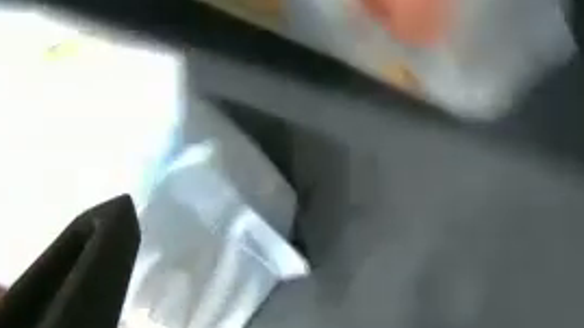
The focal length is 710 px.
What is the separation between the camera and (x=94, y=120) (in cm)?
19.2

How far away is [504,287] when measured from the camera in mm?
251

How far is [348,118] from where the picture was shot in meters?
0.303

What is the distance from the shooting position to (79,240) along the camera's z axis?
11.1cm

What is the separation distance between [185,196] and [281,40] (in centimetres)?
14.7

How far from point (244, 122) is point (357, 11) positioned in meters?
0.077

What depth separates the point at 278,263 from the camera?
0.887ft

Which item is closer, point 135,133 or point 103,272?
point 103,272

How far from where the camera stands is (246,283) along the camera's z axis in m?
0.262

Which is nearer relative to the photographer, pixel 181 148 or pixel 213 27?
pixel 181 148

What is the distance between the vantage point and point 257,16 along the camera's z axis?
0.323 m

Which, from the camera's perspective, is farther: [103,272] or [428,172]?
[428,172]

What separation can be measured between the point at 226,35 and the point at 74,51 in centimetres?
14.5

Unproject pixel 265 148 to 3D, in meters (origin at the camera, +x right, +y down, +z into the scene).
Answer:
(-0.010, -0.006, 0.309)

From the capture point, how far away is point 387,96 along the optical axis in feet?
0.992

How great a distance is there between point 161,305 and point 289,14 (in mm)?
138

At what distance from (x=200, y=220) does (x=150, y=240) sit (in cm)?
2.1

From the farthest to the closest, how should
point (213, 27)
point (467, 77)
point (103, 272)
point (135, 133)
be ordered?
point (213, 27) > point (467, 77) > point (135, 133) > point (103, 272)

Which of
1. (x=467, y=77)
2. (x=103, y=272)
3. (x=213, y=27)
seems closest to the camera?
(x=103, y=272)

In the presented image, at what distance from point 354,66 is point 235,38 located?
0.218 feet

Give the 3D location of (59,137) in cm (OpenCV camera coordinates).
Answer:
(-6.0, -0.6, 19.3)

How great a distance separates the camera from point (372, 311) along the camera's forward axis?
26.1 cm

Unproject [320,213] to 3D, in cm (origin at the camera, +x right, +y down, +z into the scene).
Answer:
(1.2, 2.0, 28.6)
